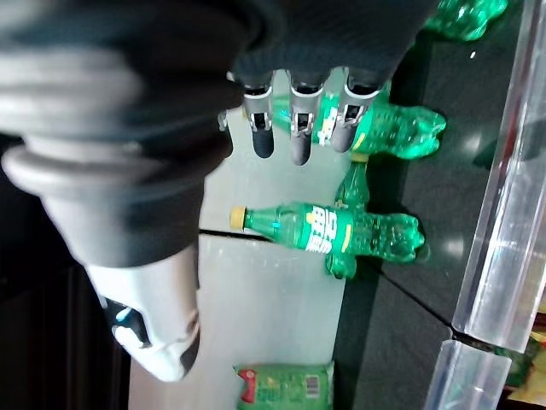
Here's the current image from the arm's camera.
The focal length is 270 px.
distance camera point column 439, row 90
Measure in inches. I'd estimate 12.7 inches.
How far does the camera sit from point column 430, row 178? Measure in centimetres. Maybe 32.0 centimetres.
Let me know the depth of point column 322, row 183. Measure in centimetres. That's 51.6 centimetres.
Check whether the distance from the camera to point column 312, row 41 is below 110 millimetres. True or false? True.
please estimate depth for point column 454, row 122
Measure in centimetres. Estimated at 29.3 centimetres.
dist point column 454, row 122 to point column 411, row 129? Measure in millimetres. approx 41 millimetres
